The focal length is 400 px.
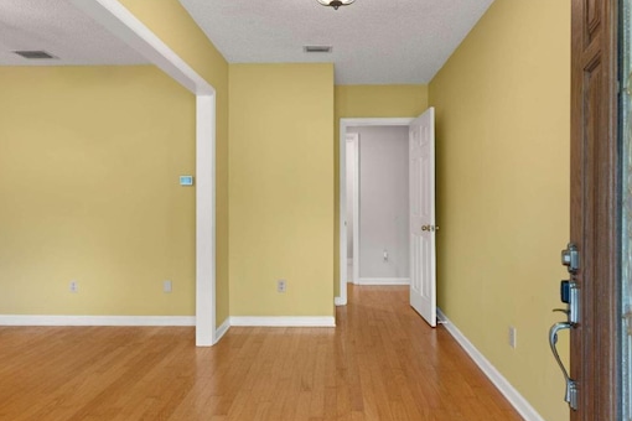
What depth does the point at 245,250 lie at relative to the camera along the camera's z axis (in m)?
3.94

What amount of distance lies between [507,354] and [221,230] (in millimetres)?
2531

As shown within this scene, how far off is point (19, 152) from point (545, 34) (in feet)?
15.3

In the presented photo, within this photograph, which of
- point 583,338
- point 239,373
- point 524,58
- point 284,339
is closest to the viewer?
point 583,338

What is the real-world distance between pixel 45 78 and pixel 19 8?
4.37 feet

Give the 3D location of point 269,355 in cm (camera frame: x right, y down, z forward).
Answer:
(-37, 116, 319)

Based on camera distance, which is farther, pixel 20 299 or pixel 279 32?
pixel 20 299

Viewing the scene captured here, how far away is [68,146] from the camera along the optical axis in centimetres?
406

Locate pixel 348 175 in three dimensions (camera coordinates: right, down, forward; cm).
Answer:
(50, -53, 592)

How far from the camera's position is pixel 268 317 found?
3.93 metres

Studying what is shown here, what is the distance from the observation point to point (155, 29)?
2389 millimetres

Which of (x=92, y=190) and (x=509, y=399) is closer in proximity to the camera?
(x=509, y=399)

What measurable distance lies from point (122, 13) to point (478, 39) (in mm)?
2382

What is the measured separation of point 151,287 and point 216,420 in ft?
6.89

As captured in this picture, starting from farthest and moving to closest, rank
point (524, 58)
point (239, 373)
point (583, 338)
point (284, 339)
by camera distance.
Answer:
point (284, 339)
point (239, 373)
point (524, 58)
point (583, 338)

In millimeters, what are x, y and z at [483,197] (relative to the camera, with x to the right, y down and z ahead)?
(1240, -96, 2863)

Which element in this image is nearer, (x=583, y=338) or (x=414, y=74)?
(x=583, y=338)

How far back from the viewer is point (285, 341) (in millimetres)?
3523

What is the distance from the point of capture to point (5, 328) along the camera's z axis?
4.00m

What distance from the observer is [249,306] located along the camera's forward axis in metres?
3.95

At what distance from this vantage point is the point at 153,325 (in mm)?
4021

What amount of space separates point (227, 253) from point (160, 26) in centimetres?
213

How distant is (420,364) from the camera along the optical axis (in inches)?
116
